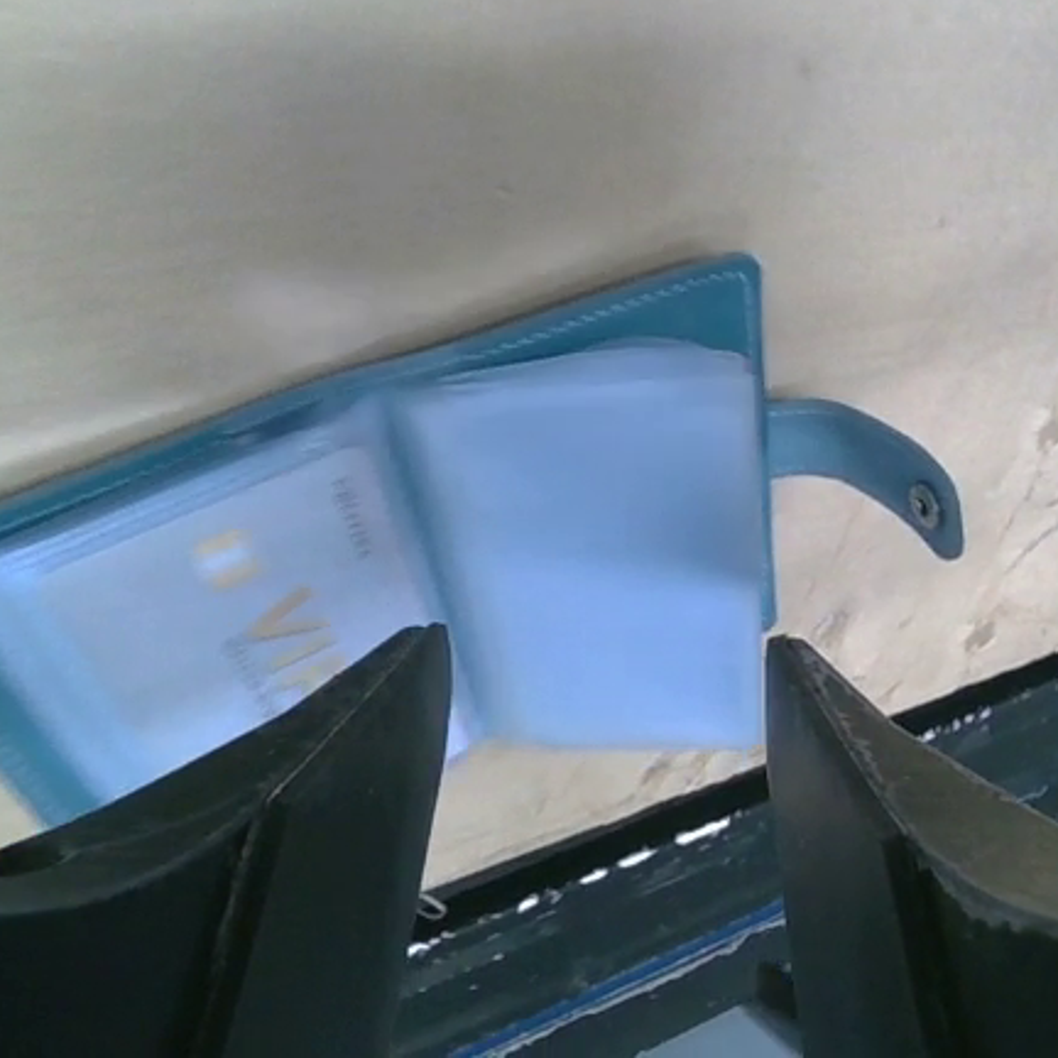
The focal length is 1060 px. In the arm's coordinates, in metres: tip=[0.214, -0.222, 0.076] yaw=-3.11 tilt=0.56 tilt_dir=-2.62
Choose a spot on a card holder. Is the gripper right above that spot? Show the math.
Card holder: at (503, 483)
Spot straight below the gripper: (468, 470)
Offset right in the picture ≈ 0.005 m
Offset up in the picture ≈ -0.004 m
Picture right, in the arm's axes = (cos(yaw), sin(yaw)) = (cos(-3.11), sin(-3.11)) = (-1.000, -0.032)
Picture up, in the arm's axes = (-sin(yaw), cos(yaw)) = (0.032, -1.000)
Move = offset right × picture right + offset up × picture up = 0.005 × (-1.000, -0.032) + (-0.004) × (0.032, -1.000) = (-0.005, 0.004) m
New position = tip + move = (0.214, -0.222) + (-0.005, 0.004) = (0.209, -0.218) m
Distance to move = √((-0.005)² + 0.004²) = 0.006 m
Lined up (within 0.02 m)? 0.006 < 0.02, so yes
